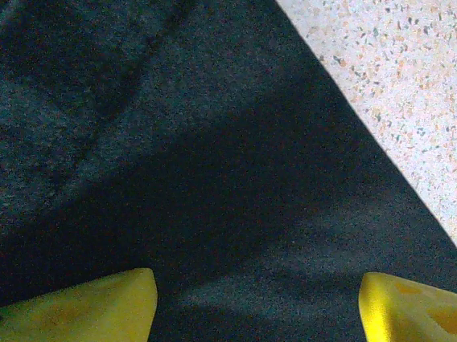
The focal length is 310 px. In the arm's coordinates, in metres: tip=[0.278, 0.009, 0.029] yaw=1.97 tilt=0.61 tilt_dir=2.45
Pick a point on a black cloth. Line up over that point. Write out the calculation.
Black cloth: at (261, 205)
Where the gripper would land: (228, 261)
Error right in the image ≈ 0.013 m
Error up in the image ≈ 0.018 m
Image right, in the arm's axes = (cos(yaw), sin(yaw)) = (cos(1.97), sin(1.97)) = (-0.389, 0.921)
Image up, in the arm's axes = (-sin(yaw), cos(yaw)) = (-0.921, -0.389)
Move = error right · image right + error up · image up = 0.013 · (-0.389, 0.921) + 0.018 · (-0.921, -0.389) = (-0.022, 0.005) m
Goal = tip + move = (0.278, 0.009) + (-0.022, 0.005) = (0.256, 0.014) m
Length of the move = √((-0.022)² + 0.005²) = 0.023 m
Already lined up (within 0.02 m)? 0.023 ≥ 0.02, so no
